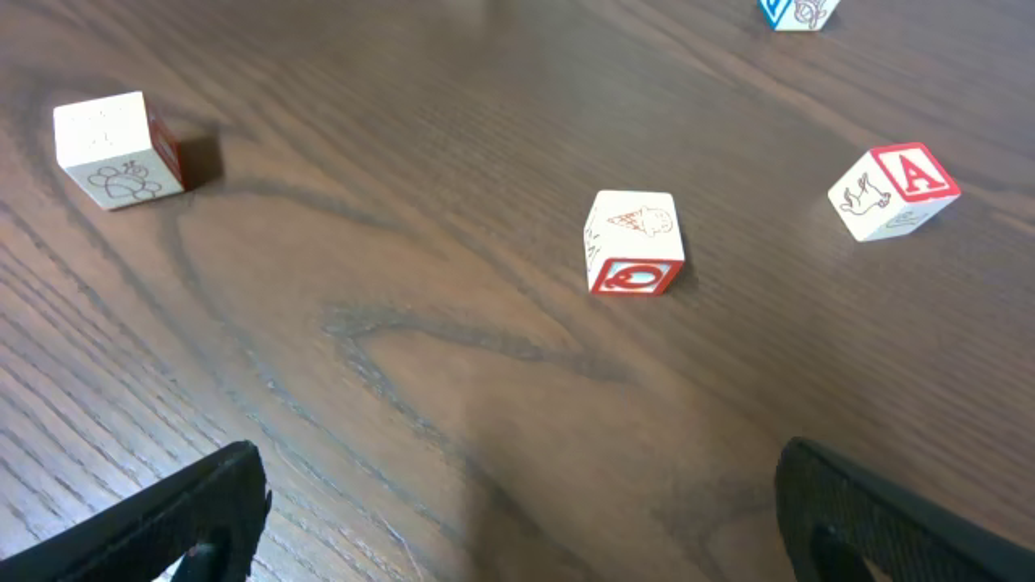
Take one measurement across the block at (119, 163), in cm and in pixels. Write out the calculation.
True size ~ 4.1 cm
Opposite edges: (106, 97), (127, 203)
Apparent size = sqrt((127 - 106)**2 + (203 - 97)**2) = 108 px
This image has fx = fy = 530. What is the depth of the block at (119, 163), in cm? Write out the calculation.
Distance from the camera = focal length * true size / apparent size = 530 * 4.1 / 108 = 20.1 cm
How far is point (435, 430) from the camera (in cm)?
18.2
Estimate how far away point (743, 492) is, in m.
0.18
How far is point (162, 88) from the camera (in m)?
0.24
